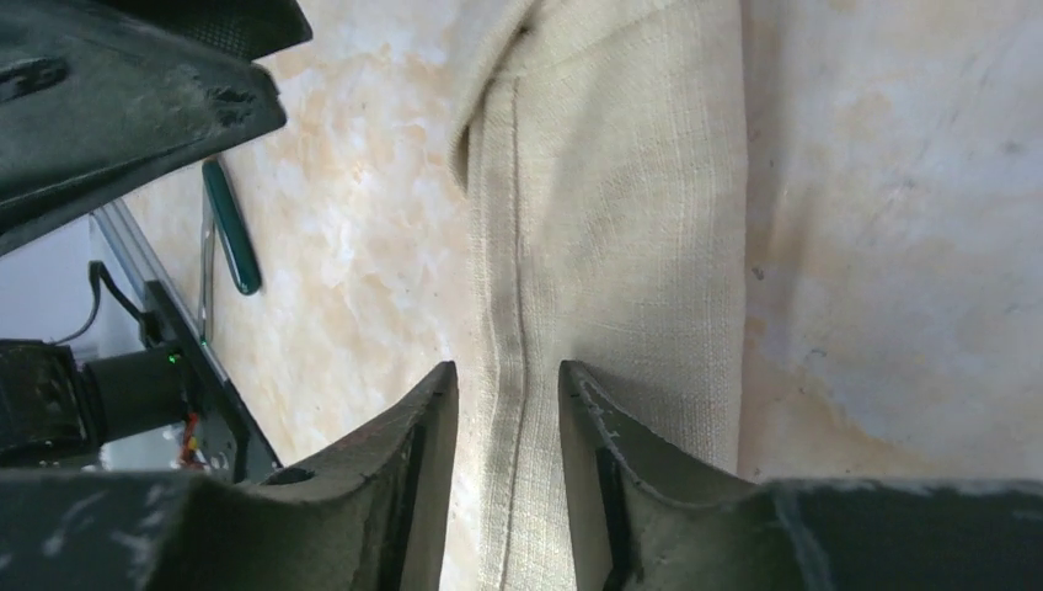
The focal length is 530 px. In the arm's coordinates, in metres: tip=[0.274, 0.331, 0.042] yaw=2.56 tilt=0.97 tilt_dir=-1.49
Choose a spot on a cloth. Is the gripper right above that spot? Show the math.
Cloth: at (599, 129)
Spot straight below the gripper: (545, 360)
Offset right in the picture ~ 0.020 m
Offset up in the picture ~ 0.066 m
Picture right, in the arm's axes = (cos(yaw), sin(yaw)) = (cos(2.56), sin(2.56)) = (-0.836, 0.549)
Picture up, in the arm's axes = (-sin(yaw), cos(yaw)) = (-0.549, -0.836)
Move = offset right * picture right + offset up * picture up = 0.020 * (-0.836, 0.549) + 0.066 * (-0.549, -0.836) = (-0.053, -0.044) m
New position = tip + move = (0.274, 0.331) + (-0.053, -0.044) = (0.221, 0.287) m
Distance to move = sqrt((-0.053)**2 + (-0.044)**2) = 0.069 m
Lined up (within 0.02 m)? 0.069 >= 0.02, so no
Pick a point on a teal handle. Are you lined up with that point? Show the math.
Teal handle: at (236, 245)
Spot straight below the gripper: (545, 360)
Offset right in the picture ~ -0.238 m
Offset up in the picture ~ 0.025 m
Picture right, in the arm's axes = (cos(yaw), sin(yaw)) = (cos(2.56), sin(2.56)) = (-0.836, 0.549)
Picture up, in the arm's axes = (-sin(yaw), cos(yaw)) = (-0.549, -0.836)
Move = offset right * picture right + offset up * picture up = -0.238 * (-0.836, 0.549) + 0.025 * (-0.549, -0.836) = (0.185, -0.152) m
New position = tip + move = (0.274, 0.331) + (0.185, -0.152) = (0.459, 0.179) m
Distance to move = sqrt(0.185**2 + (-0.152)**2) = 0.239 m
Lined up (within 0.02 m)? 0.239 >= 0.02, so no
